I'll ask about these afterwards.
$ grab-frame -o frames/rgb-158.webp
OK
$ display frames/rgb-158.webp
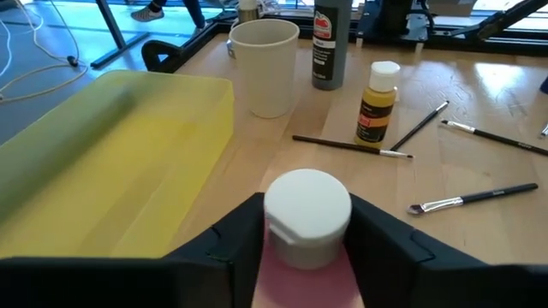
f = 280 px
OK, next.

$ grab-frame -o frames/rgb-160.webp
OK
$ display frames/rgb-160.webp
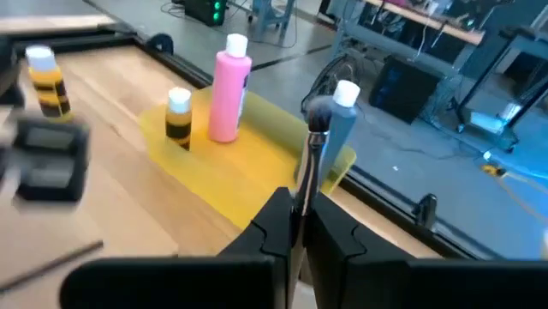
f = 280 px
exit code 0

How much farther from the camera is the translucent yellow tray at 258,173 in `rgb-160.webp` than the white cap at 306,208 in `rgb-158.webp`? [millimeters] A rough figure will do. 336 millimeters.
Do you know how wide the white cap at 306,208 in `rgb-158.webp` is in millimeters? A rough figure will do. Approx. 25 millimeters.
